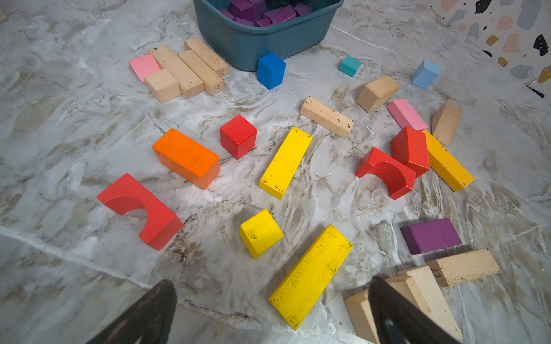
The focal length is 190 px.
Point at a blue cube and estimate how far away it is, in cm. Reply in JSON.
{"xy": [270, 71], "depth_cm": 26.2}
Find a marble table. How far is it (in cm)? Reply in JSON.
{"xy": [75, 119], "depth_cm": 21.0}
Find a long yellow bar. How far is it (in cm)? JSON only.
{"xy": [311, 275], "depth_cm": 16.9}
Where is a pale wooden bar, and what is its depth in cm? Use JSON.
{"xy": [465, 266], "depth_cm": 20.2}
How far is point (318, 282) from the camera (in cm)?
16.7
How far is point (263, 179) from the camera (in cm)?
20.1
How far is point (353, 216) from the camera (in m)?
0.217
